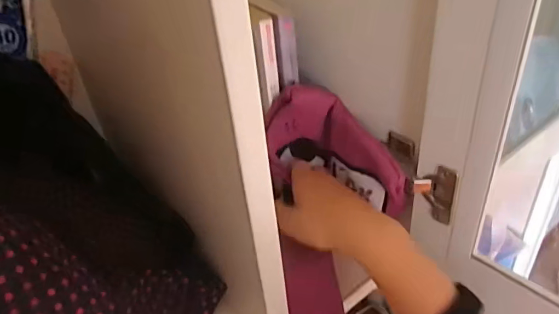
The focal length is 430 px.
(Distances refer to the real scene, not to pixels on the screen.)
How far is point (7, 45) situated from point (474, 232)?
455 mm

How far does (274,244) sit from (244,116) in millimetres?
105

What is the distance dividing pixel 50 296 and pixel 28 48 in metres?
0.286

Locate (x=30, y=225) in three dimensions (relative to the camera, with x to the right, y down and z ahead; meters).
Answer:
(-0.143, 0.040, 0.266)

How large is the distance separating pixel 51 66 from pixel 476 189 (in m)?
0.422

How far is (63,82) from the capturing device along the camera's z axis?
47.8 centimetres

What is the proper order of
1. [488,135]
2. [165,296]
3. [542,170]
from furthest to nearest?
[542,170] > [165,296] > [488,135]

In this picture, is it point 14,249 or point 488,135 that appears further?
point 488,135

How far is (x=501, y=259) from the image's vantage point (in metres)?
0.778

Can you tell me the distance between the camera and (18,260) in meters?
0.239

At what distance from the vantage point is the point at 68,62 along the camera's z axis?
0.475m

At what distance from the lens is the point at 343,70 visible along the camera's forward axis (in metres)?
0.472

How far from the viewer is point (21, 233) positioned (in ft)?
0.828

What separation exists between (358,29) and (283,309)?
28.9 centimetres

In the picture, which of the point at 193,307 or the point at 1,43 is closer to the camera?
the point at 193,307

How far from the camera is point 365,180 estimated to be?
435 mm

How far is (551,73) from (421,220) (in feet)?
2.856

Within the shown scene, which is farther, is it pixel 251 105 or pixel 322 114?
pixel 322 114

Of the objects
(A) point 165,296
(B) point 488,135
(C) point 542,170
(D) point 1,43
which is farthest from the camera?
(C) point 542,170

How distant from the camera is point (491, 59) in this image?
0.956 feet

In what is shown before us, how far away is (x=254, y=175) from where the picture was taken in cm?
26.7

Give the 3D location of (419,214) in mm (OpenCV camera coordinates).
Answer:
(137, 56, 408)

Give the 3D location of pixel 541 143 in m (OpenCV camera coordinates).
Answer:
(0.438, -0.024, 0.687)
